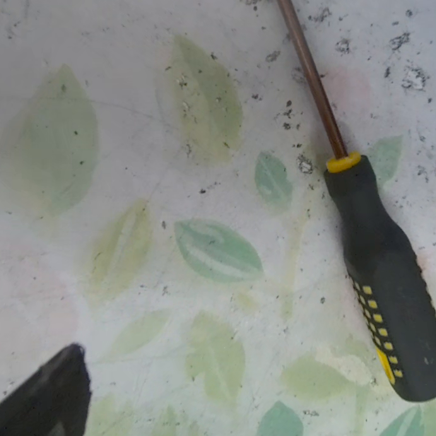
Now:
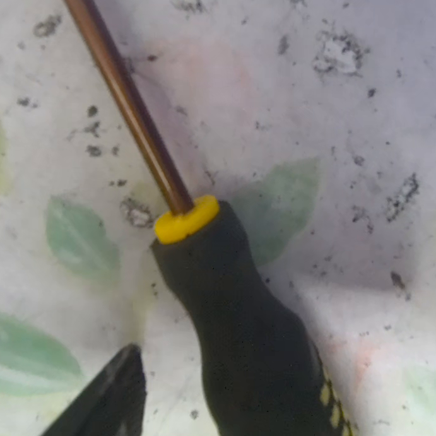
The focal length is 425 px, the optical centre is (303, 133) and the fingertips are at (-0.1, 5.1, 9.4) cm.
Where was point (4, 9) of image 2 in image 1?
[252, 46]
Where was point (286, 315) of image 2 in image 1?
[392, 221]
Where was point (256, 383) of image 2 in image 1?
[386, 251]
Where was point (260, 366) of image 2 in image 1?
[387, 242]
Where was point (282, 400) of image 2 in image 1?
[402, 260]
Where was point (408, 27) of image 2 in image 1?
out of view
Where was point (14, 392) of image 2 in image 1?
[221, 279]
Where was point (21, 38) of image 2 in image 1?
[259, 62]
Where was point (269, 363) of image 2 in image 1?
[391, 241]
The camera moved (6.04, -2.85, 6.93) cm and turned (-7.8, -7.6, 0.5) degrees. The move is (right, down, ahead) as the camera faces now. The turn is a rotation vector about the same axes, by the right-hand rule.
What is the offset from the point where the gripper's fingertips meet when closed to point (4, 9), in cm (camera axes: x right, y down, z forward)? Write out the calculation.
In image 1: (252, 46)
Lens distortion: small
Without the rotation = (252, 46) rotated by (7.8, 7.6, -0.5) degrees = (307, -15)
Disparity in x = 307 - 4 = 303 px
Pixels from centre = 307 - 303 = 4 px
Depth = (focal length * move right - pixels from centre * move ahead) / disparity = (425 * 6.04 - 4 * 6.93) / 303 = (2567 - 27.72) / 303 = 2539.28 / 303 = 8.4 cm
Right of the camera = (x - centre x) * depth / focal length = (4 - 303) * 8.4 / 425 = -5.9 cm
Down from the camera = (y - centre y) * depth / focal length = (9 - 133) * 8.4 / 425 = -2.5 cm
Offset = (right, down, depth) - fingertips = (-5.9, -2.5, 8.4) - (-0.1, 5.1, 9.4) = (-5.8, -7.6, -1.0) cm
Between the fingers? no
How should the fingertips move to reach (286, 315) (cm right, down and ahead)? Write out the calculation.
In image 1: (392, 221)
Lens distortion: small
Without the rotation = (392, 221) rotated by (7.8, 7.6, -0.5) degrees = (451, 163)
Disparity in x = 451 - 286 = 165 px
Pixels from centre = 451 - 303 = 148 px
Depth = (focal length * move right - pixels from centre * move ahead) / disparity = (425 * 6.04 - 148 * 6.93) / 165 = (2567 - 1025.64) / 165 = 1541.36 / 165 = 9.3 cm
Right of the camera ≈ -0.4 cm
Down from the camera ≈ 3.7 cm
Offset = (right, down, depth) - fingertips = (-0.4, 3.7, 9.3) - (-0.1, 5.1, 9.4) = (-0.3, -1.4, -0.1) cm
Between the fingers? maybe
